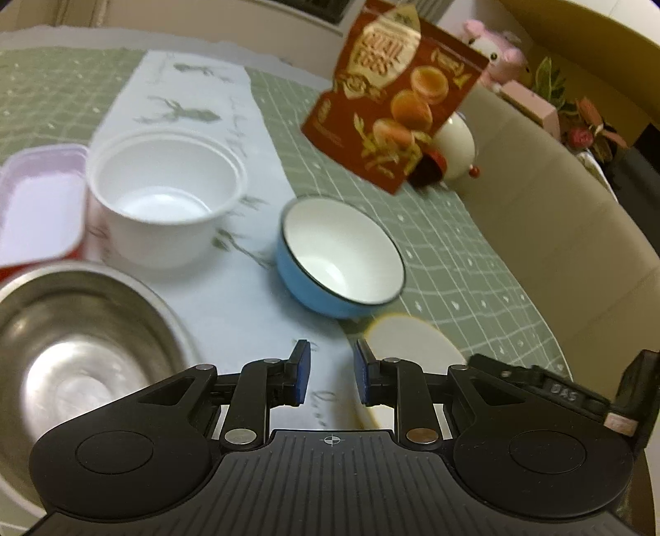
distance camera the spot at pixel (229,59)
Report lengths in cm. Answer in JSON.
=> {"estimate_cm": 75.9}
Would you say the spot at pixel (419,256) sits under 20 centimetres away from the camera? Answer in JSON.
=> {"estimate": false}
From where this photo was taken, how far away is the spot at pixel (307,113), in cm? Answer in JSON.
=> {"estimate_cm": 69.7}
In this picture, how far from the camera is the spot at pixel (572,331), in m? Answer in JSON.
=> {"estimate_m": 0.519}
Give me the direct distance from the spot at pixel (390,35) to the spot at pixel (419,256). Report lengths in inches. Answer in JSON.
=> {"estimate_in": 17.2}
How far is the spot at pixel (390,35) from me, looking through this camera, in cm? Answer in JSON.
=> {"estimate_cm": 46.5}
